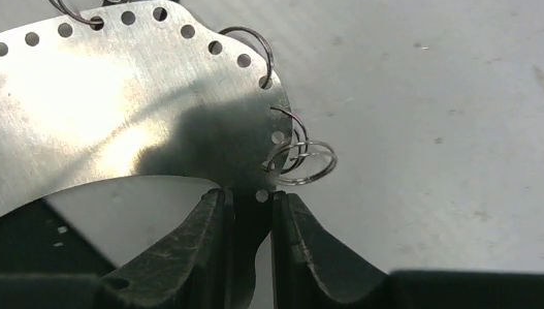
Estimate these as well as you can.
Between the surface at x=264, y=228 and the surface at x=210, y=121, the distance is 4cm.
The depth of the surface at x=264, y=228 is 15cm.
The distance between the lens and the surface at x=345, y=94 is 16cm.
The camera's distance to the surface at x=439, y=79 comes out to 16cm.
The photo places the surface at x=19, y=174 at a depth of 14cm.
